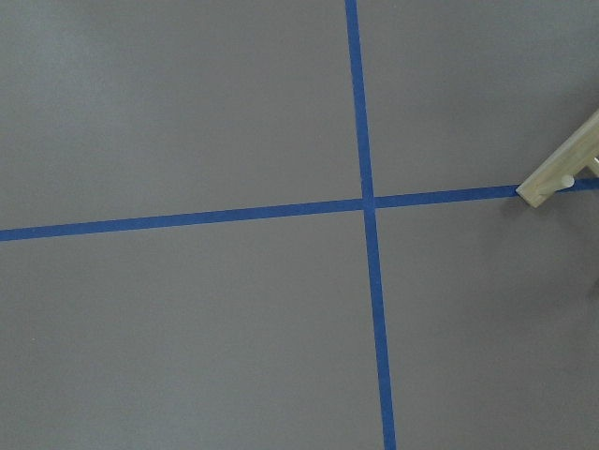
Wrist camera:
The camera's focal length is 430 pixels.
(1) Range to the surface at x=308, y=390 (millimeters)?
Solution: About 379 millimeters from the camera.
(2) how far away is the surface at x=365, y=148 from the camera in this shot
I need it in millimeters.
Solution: The depth is 383 millimeters.
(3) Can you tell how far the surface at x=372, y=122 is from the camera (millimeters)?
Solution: About 384 millimeters.
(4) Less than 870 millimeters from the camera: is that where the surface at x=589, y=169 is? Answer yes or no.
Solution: Yes
